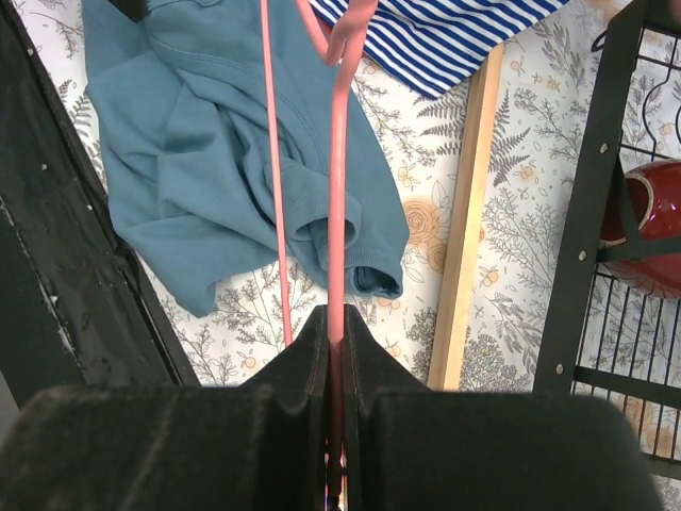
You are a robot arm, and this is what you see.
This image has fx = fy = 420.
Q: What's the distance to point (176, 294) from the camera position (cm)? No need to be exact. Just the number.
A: 32
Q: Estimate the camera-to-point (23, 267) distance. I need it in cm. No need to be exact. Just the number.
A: 34
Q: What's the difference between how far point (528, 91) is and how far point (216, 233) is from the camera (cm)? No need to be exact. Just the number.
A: 8
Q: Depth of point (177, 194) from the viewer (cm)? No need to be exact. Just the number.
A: 31
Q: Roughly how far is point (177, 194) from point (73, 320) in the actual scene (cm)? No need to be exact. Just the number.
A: 15
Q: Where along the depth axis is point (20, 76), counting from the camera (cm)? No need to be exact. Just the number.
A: 36
